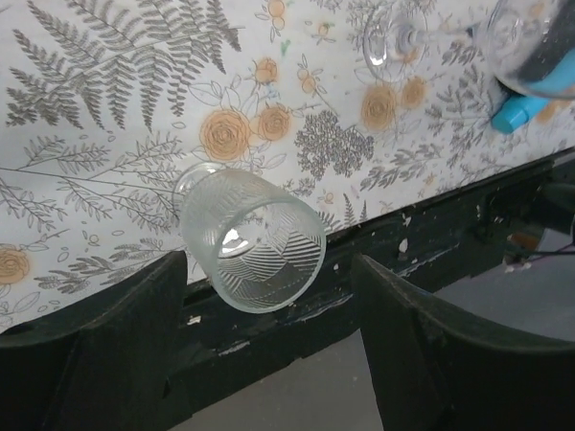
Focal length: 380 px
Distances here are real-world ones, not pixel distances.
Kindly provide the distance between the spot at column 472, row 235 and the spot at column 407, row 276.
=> 11.2 centimetres
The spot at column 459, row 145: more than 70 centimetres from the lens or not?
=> No
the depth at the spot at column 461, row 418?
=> The depth is 6.8 centimetres.
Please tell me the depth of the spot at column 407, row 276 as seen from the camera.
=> Close to 43.9 centimetres.
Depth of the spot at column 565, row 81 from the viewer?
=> 40.7 centimetres or so.
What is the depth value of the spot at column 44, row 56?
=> It's roughly 21.4 centimetres from the lens.
